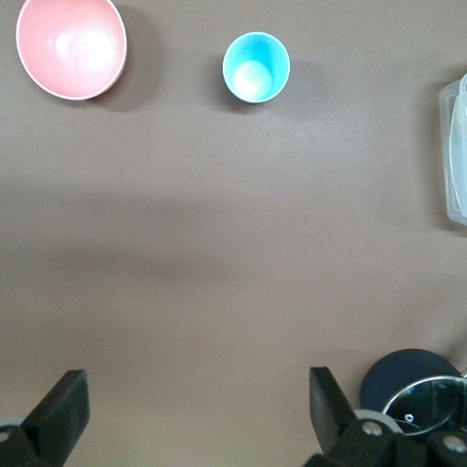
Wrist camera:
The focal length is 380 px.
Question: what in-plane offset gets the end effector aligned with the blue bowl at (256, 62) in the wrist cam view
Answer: right by 5.5 cm / up by 24.6 cm

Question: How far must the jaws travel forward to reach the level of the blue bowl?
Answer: about 35.8 cm

